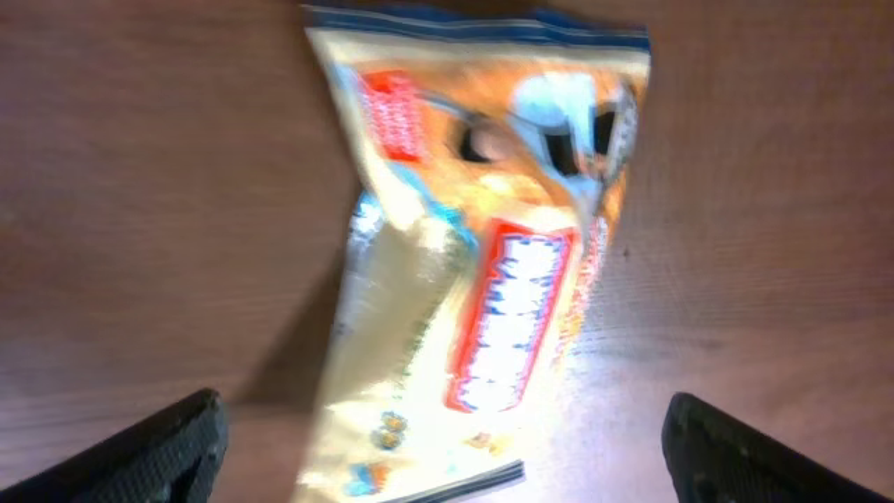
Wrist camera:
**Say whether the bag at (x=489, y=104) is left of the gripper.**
no

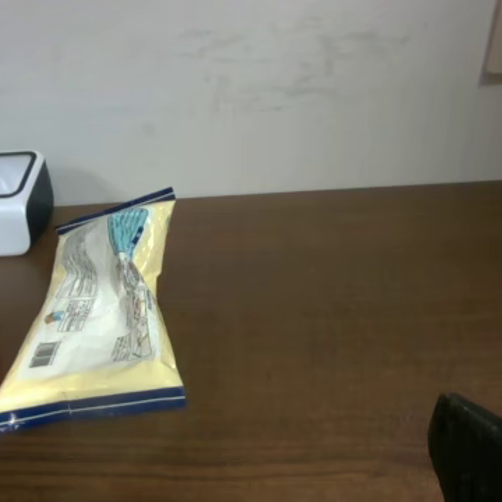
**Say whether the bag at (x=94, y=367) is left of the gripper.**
yes

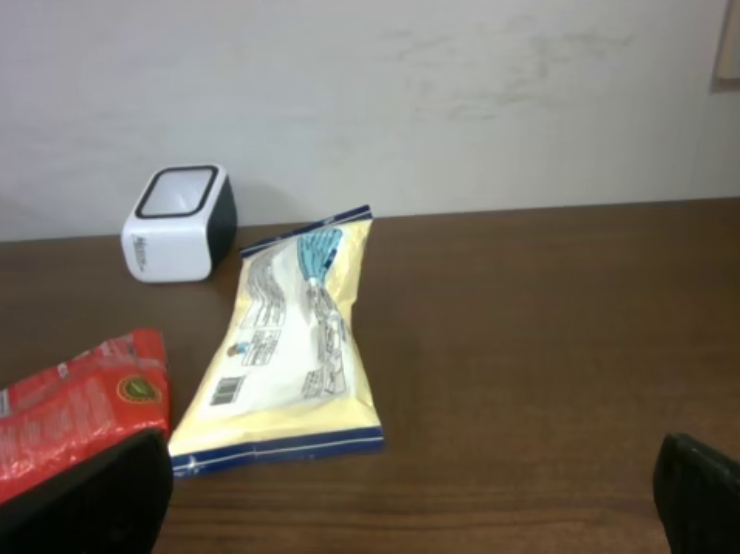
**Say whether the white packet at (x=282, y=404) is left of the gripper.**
yes

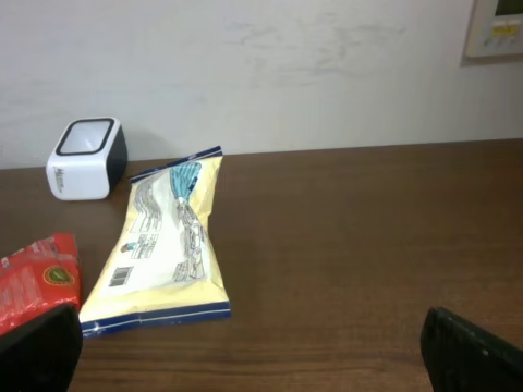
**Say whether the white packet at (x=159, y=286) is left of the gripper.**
yes

